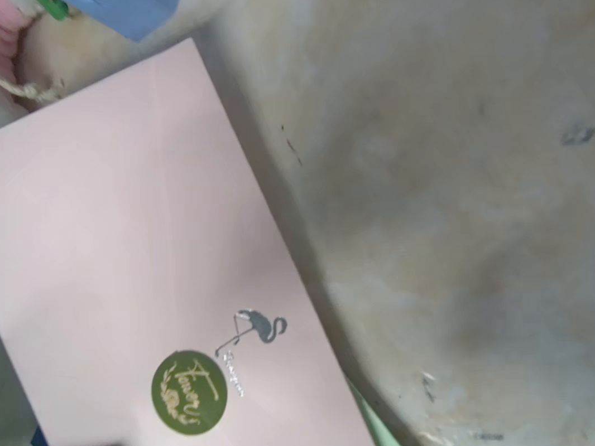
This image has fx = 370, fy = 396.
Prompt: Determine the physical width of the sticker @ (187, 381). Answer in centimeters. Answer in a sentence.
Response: The sticker @ (187, 381) is approximately 2.8 cm in width.

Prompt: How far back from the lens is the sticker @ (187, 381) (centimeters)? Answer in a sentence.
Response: The depth of the sticker @ (187, 381) is 13.7 cm.

